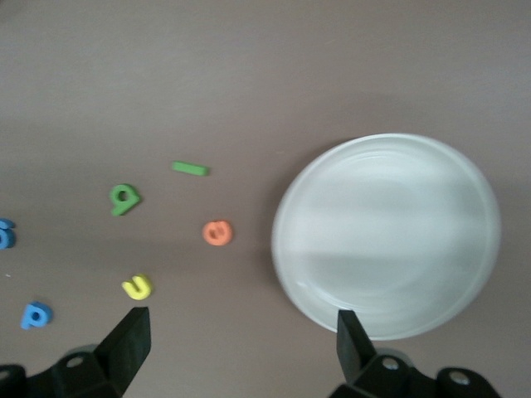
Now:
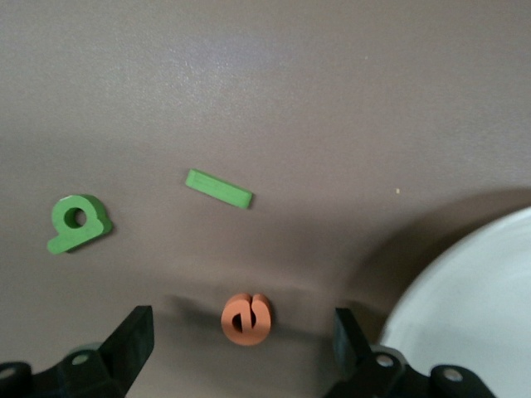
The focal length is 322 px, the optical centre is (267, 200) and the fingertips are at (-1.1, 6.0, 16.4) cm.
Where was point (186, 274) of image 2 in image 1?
[181, 215]
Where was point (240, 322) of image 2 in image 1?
[213, 233]
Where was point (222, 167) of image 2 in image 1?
[189, 156]
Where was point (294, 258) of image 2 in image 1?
[234, 196]
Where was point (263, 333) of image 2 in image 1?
[227, 237]
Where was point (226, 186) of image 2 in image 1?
[192, 166]
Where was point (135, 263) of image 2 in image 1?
[156, 215]
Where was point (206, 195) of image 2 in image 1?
[183, 172]
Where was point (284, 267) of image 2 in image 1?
[230, 202]
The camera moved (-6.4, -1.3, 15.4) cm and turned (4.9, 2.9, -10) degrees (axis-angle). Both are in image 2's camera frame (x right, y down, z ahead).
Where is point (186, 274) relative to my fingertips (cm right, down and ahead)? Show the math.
Same point in image 1: (181, 215)
Lens distortion: small
Without the rotation = (181, 215) rotated by (-4.9, -2.9, 10) degrees = (159, 226)
Parallax in y = 226 - 274 = -48 px
Pixels from centre = 226 - 200 = 26 px
Depth = (focal length × move down - pixels from centre × move ahead) / parallax = (322 × (-1.3) - 26 × 15.4) / (-48) = (-418.6 - 400.4) / (-48) = -819 / (-48) = 17.1 cm
Right of the camera = (x - centre x) × depth / focal length = (186 - 267) × 17.1 / 322 = -4.3 cm
Down from the camera = (y - centre y) × depth / focal length = (274 - 200) × 17.1 / 322 = 3.9 cm
From the fingertips = (right, down, depth) - fingertips = (-4.3, 3.9, 17.1) - (-1.1, 6.0, 16.4) = (-3.2, -2.1, 0.7) cm
Is that point where the fingertips would close? no
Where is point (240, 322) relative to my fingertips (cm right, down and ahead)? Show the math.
Same point in image 1: (213, 233)
Lens distortion: small
Without the rotation = (213, 233) rotated by (-4.9, -2.9, 10) degrees = (188, 250)
Parallax in y = 250 - 322 = -72 px
Pixels from centre = 250 - 200 = 50 px
Depth = (focal length × move down - pixels from centre × move ahead) / parallax = (322 × (-1.3) - 50 × 15.4) / (-72) = (-418.6 - 770) / (-72) = -1188.6 / (-72) = 16.5 cm
Right of the camera = (x - centre x) × depth / focal length = (240 - 267) × 16.5 / 322 = -1.4 cm
Down from the camera = (y - centre y) × depth / focal length = (322 - 200) × 16.5 / 322 = 6.3 cm
From the fingertips = (right, down, depth) - fingertips = (-1.4, 6.3, 16.5) - (-1.1, 6.0, 16.4) = (-0.3, 0.3, 0.1) cm
Is that point where the fingertips would close? yes
